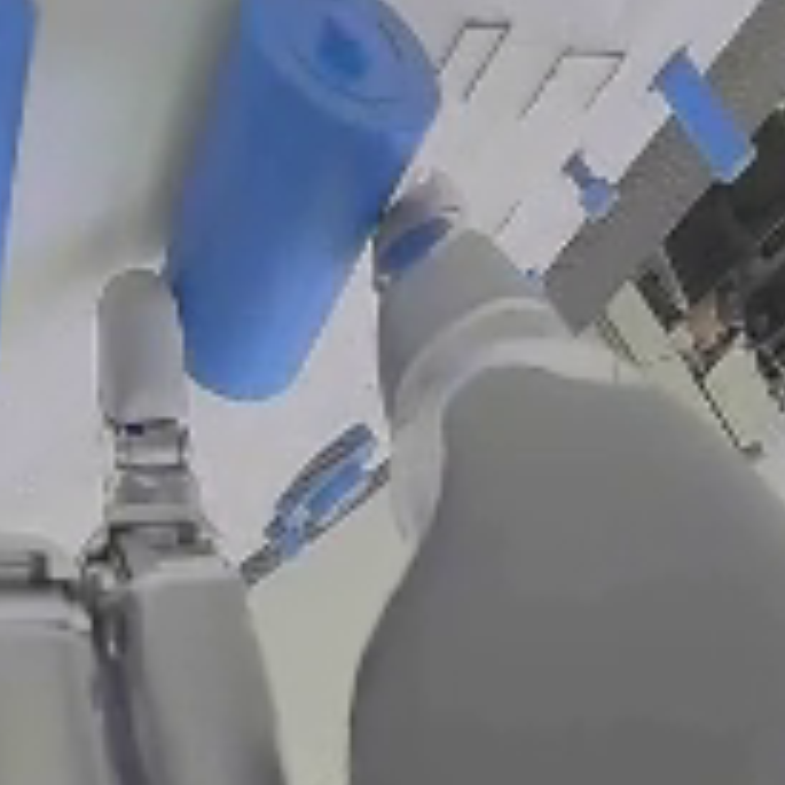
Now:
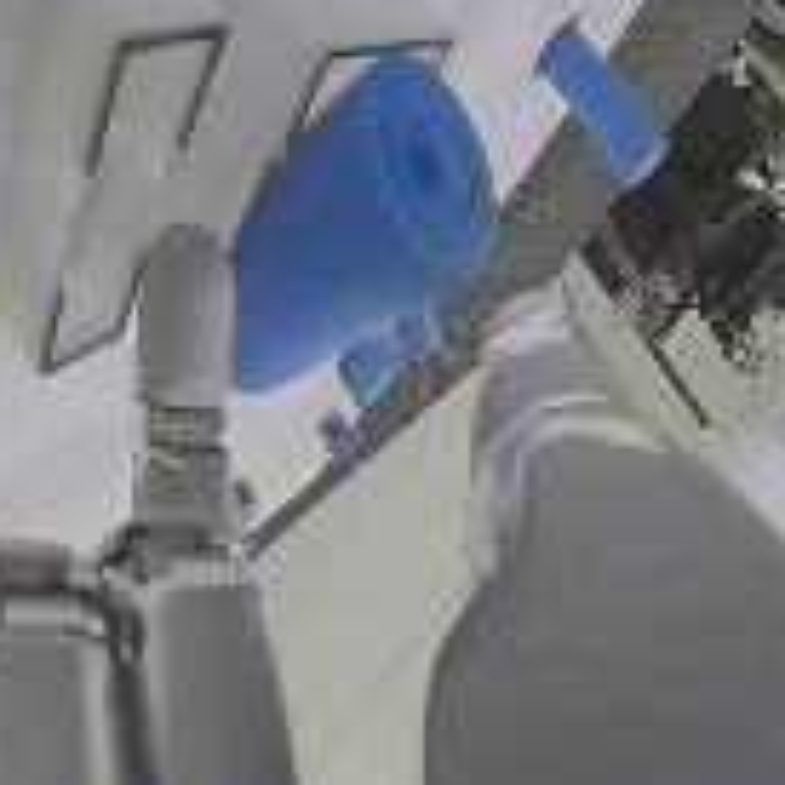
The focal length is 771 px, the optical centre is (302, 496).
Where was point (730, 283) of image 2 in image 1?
[777, 318]
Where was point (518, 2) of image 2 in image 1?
[654, 30]
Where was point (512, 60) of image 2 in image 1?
[640, 75]
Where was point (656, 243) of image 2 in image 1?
[705, 274]
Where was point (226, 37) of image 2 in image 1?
[508, 27]
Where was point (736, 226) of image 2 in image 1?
out of view
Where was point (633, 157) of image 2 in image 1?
[729, 160]
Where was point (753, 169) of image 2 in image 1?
out of view
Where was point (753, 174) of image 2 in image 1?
out of view
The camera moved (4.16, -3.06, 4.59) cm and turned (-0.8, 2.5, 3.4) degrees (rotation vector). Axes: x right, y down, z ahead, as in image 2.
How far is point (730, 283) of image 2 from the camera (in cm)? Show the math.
Same point in image 1: (777, 318)
Lens distortion: too large to triangulate
Depth by eye ≈ 173.6 cm
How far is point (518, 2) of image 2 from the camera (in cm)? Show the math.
Same point in image 1: (654, 30)
Lens distortion: too large to triangulate
Depth by eye ≈ 18.4 cm
